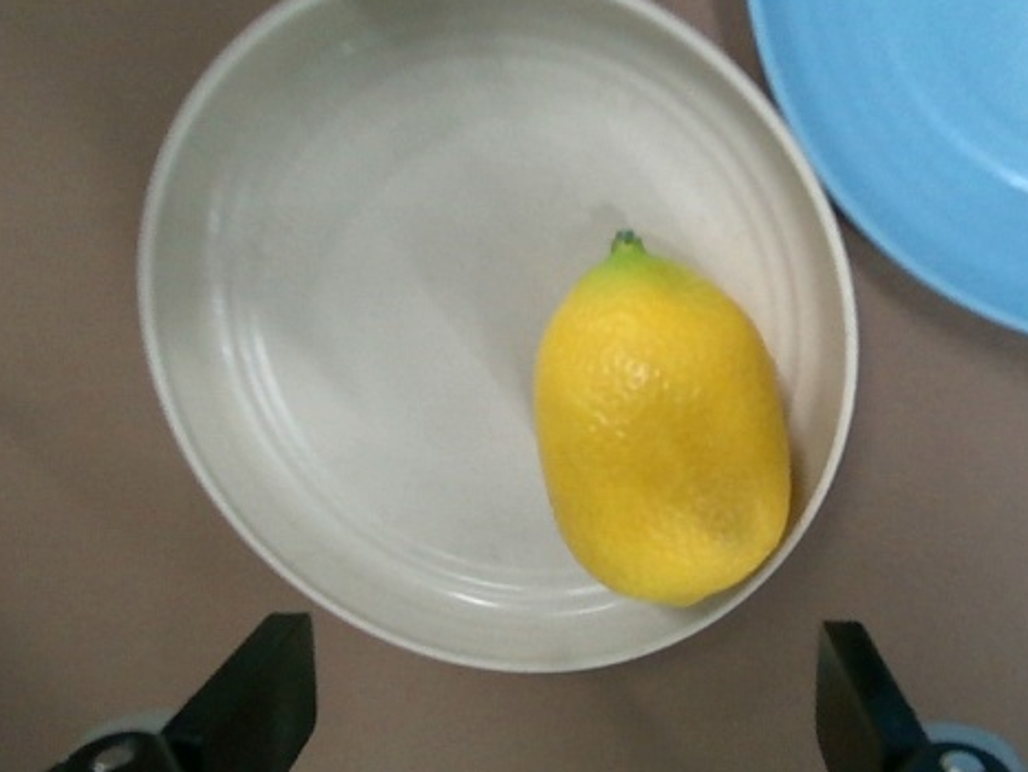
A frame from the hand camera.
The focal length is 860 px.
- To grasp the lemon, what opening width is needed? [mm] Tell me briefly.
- The lemon is roughly 58 millimeters across.
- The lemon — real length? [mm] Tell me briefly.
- Judging from the image, the lemon is about 91 millimeters long.
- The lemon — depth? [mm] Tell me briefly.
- Measured from the camera, the lemon is 190 millimeters away.
